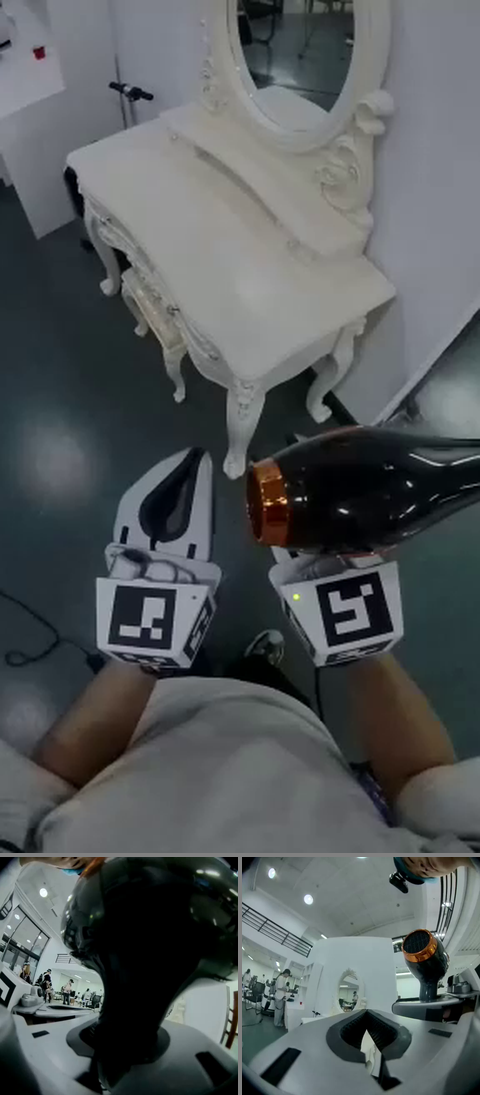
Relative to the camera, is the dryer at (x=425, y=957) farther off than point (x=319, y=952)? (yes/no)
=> no
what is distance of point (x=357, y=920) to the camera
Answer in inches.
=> about 147.5 inches
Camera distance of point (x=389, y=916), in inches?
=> about 128.8 inches
